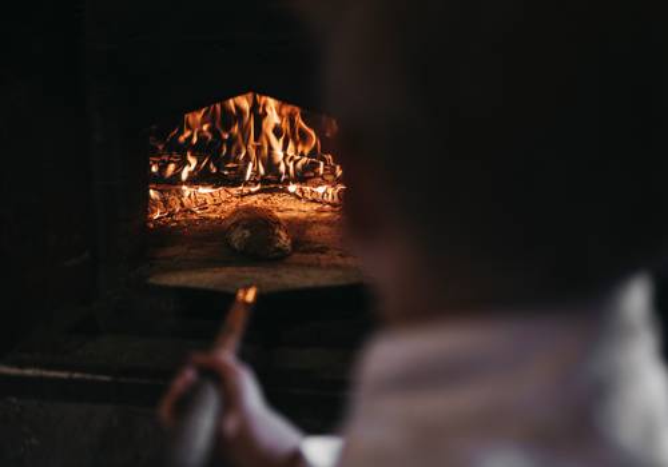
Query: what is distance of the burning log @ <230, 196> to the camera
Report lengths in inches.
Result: 122.7 inches.
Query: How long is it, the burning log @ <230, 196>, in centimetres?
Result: 60.0 centimetres.
